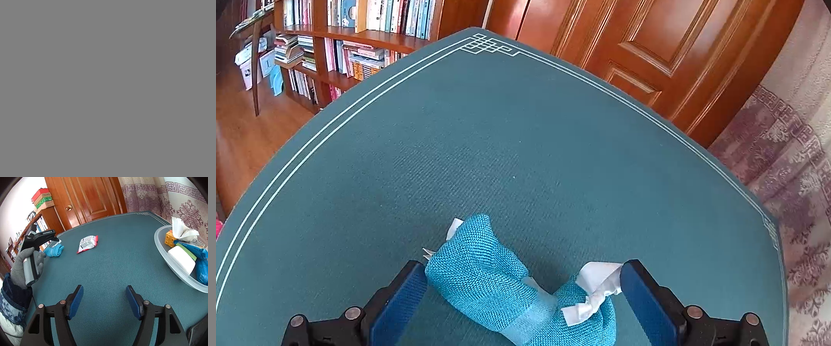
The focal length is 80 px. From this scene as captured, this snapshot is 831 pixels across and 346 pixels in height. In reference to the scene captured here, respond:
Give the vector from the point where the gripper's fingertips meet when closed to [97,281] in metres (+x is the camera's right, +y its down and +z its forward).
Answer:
(-0.016, -0.004, 0.027)

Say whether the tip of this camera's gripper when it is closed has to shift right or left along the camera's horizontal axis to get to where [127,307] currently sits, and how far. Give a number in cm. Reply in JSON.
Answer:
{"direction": "right", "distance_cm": 3.4}

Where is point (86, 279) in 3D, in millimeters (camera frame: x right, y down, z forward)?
(-39, 32, 167)

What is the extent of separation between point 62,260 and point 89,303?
0.635ft

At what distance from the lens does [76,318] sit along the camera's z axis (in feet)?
0.37

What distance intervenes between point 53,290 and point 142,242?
27.5 cm

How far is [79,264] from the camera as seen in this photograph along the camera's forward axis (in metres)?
0.21

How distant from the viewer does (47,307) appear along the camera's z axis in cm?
6.4

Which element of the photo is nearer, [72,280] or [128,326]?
[128,326]

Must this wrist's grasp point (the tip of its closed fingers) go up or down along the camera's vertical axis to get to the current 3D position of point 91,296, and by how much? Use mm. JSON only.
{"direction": "down", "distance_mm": 21}

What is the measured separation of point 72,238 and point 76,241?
0.227 feet

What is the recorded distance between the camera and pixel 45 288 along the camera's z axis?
18.6 centimetres

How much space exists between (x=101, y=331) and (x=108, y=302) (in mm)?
51

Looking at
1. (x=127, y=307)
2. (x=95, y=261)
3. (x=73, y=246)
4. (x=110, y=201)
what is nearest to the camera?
(x=127, y=307)

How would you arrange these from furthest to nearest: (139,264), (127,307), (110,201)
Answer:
(110,201) > (139,264) > (127,307)

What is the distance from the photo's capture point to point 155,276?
12.4 centimetres

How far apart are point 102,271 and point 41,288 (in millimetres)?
211

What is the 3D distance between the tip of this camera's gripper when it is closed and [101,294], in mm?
17

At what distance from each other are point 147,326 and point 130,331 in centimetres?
5.8

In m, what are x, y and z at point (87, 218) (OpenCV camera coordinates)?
(-0.197, -0.542, 0.804)

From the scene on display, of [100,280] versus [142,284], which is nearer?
[142,284]

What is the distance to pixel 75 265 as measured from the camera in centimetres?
21.2

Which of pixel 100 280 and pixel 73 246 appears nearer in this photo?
pixel 100 280

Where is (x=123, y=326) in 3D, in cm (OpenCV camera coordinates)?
(2.7, 8.8, 8.8)

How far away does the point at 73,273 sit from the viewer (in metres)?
0.19

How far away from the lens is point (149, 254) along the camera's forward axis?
0.528ft

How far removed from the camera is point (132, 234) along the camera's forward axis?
0.24m
